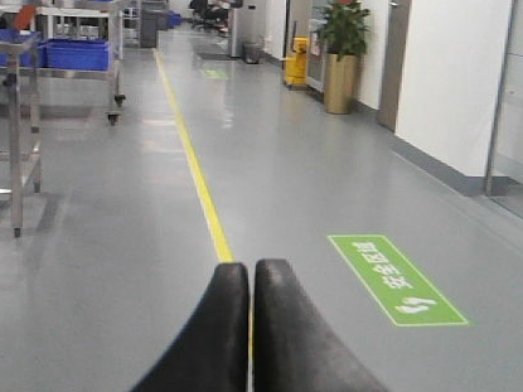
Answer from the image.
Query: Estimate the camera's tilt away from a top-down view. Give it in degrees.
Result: 71
